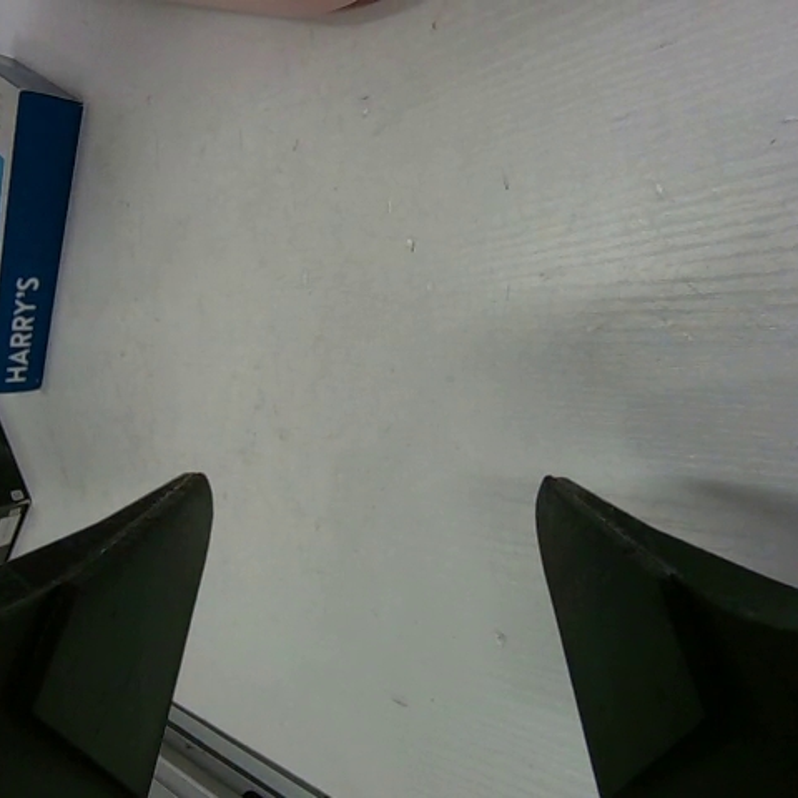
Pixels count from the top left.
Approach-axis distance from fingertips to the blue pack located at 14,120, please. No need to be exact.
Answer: About 26 cm
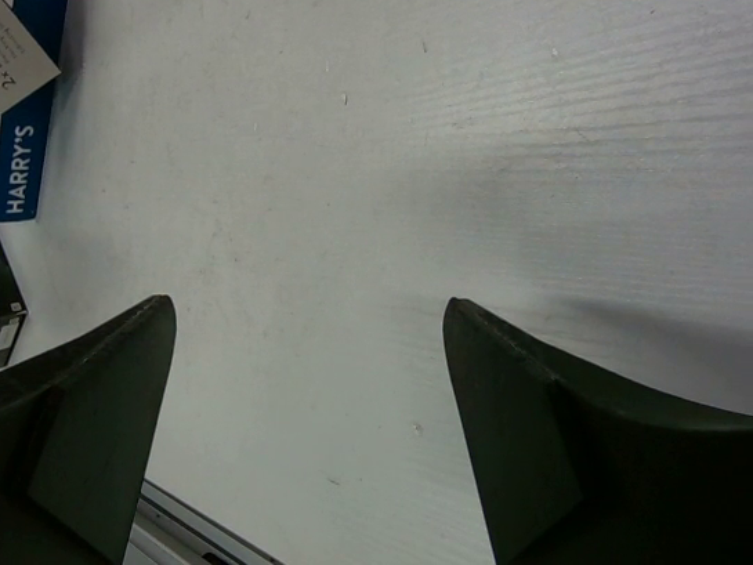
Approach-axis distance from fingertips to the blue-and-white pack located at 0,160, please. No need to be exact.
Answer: About 21 cm
